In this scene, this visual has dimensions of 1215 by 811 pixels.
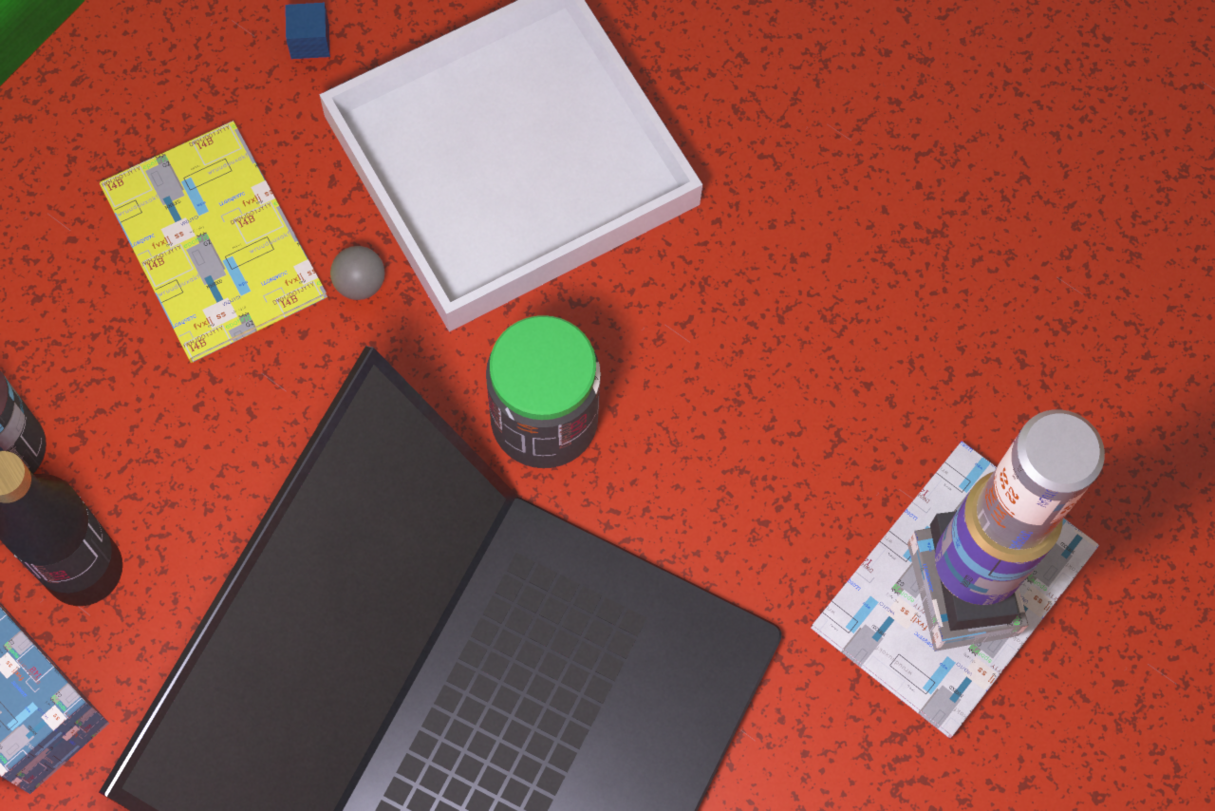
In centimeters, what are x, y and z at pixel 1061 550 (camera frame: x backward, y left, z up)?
(-150.2, -34.7, -11.1)

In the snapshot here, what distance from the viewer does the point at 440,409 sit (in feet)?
5.062

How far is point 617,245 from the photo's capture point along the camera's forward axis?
1.592 m

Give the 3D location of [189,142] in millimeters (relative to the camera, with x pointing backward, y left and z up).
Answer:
(-1608, 342, 215)

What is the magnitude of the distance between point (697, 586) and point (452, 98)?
46.3 cm

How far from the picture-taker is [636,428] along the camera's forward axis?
5.055ft

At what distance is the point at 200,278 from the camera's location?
1567mm

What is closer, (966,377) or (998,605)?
(998,605)

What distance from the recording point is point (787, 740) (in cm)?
145.9

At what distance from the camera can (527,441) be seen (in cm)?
146.6

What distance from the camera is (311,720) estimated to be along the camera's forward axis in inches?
54.22

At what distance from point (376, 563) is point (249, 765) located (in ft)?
0.544

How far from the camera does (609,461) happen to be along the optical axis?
1.531 m

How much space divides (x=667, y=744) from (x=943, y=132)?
0.565 metres

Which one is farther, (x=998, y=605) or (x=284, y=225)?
(x=284, y=225)

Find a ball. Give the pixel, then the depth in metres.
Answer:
[357, 273], 1.537 metres

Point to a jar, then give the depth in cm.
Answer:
(543, 391), 142.1 cm

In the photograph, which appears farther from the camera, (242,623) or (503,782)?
(503,782)

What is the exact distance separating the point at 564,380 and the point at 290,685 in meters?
0.290
